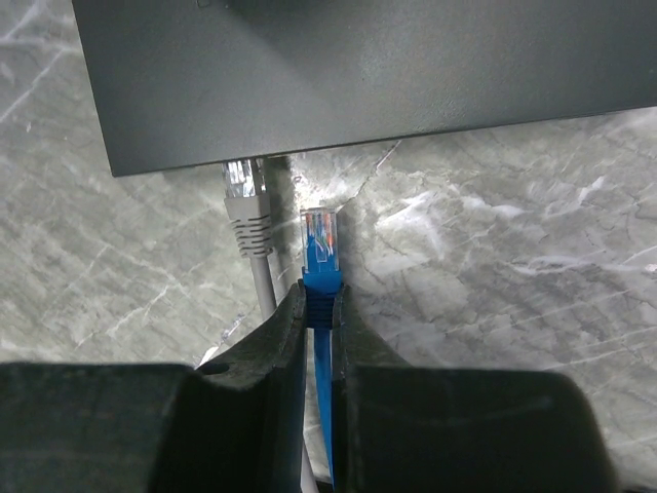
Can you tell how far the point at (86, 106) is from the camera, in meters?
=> 0.163m.
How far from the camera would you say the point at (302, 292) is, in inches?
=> 5.1in.
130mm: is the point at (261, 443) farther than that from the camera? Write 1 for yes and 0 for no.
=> 0
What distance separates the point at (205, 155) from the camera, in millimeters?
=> 130mm.
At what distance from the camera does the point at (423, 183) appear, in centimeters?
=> 13.4cm.
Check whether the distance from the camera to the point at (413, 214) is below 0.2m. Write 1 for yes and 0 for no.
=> 1
